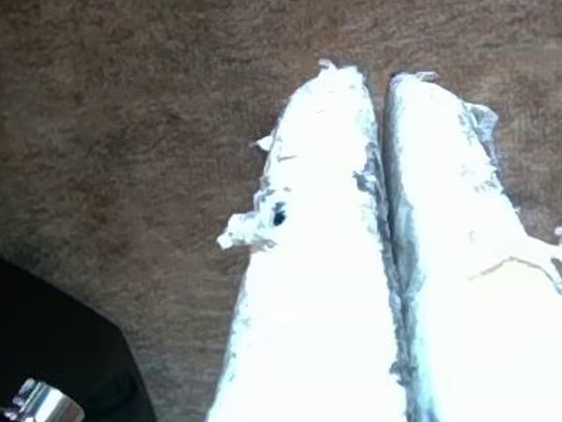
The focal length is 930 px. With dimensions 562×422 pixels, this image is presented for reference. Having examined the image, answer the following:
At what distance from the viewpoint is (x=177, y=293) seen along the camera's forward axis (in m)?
0.522

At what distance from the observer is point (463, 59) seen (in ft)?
1.440

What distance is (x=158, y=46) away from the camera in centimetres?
44.4

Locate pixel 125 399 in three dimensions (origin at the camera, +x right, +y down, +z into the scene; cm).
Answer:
(-7.9, 9.5, 47.5)

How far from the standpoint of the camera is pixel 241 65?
1.463ft

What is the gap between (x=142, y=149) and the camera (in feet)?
1.555

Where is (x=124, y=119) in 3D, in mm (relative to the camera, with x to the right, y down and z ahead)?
(-79, -46, 465)

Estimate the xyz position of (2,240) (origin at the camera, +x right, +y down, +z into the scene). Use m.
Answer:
(-0.152, 0.016, 0.508)

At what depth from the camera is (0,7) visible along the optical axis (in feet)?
1.434

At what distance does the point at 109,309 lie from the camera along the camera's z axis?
0.530m

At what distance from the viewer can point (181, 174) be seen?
0.480 metres

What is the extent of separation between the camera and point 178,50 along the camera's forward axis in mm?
444
